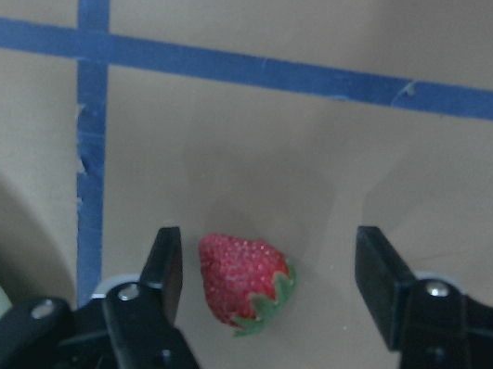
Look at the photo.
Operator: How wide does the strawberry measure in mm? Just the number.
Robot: 36
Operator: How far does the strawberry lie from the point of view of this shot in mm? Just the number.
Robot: 150
